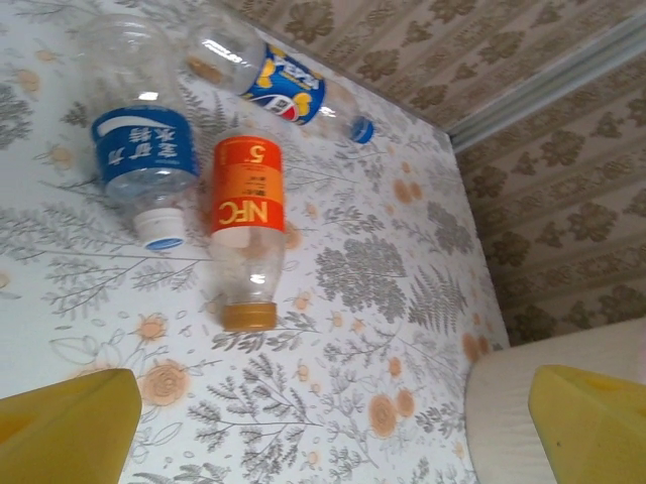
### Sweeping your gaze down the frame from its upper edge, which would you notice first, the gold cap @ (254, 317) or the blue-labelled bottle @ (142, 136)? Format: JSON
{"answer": "the blue-labelled bottle"}

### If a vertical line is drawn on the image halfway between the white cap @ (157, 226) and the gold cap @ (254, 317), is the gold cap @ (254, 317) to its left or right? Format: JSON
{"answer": "right"}

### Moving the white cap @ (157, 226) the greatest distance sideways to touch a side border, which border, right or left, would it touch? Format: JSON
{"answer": "right"}

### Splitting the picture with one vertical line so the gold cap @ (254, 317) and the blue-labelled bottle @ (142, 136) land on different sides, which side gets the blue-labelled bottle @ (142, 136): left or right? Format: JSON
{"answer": "left"}

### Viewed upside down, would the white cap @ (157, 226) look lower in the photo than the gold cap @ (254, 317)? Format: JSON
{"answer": "yes"}

